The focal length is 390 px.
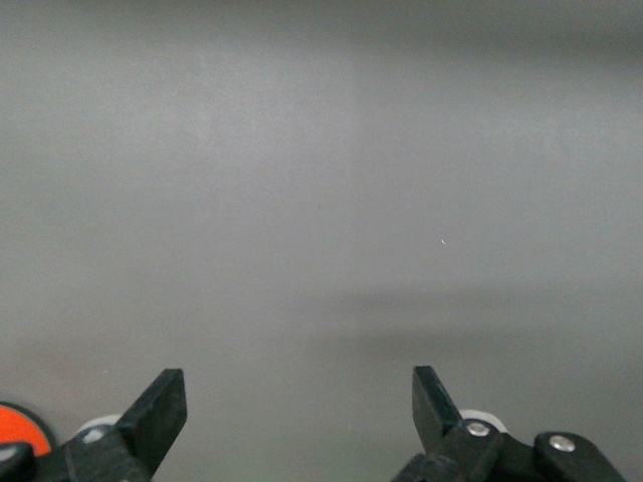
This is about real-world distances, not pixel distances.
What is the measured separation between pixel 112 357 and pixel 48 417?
0.459ft

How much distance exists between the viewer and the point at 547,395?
0.620m

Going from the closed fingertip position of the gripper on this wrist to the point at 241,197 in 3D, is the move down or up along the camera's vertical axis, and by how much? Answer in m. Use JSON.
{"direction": "up", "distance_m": 0.131}

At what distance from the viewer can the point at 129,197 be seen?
55.4 centimetres

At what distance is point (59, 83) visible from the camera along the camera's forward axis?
20.85 inches

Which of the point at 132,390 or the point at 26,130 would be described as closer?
the point at 26,130

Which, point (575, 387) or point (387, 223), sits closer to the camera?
point (387, 223)

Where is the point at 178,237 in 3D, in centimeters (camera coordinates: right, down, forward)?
(-21.3, -1.1, 56.5)

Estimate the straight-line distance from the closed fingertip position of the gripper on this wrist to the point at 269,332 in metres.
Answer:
0.437

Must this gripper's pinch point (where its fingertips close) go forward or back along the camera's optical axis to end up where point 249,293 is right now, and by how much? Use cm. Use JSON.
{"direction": "forward", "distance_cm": 41.6}

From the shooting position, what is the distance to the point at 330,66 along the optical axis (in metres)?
0.540

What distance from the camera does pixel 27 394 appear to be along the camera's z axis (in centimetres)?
58.9

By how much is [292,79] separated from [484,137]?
0.286 metres

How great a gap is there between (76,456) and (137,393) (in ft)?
1.861

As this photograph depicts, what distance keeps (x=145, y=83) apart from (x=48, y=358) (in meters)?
0.433

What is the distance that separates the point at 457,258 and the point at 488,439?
510mm

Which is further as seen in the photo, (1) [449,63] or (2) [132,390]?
(2) [132,390]

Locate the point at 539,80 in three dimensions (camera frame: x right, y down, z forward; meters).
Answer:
(0.307, -0.236, 0.553)

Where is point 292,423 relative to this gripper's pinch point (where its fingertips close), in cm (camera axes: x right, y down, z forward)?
(-4.0, 21.8, 44.7)

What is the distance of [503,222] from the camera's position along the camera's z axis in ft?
1.902

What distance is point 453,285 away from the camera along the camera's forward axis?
1.936 ft

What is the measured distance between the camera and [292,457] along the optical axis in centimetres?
61.9

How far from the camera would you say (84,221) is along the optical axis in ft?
1.826

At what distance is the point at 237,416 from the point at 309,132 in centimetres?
44.7

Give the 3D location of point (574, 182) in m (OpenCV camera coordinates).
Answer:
(0.372, -0.094, 0.575)
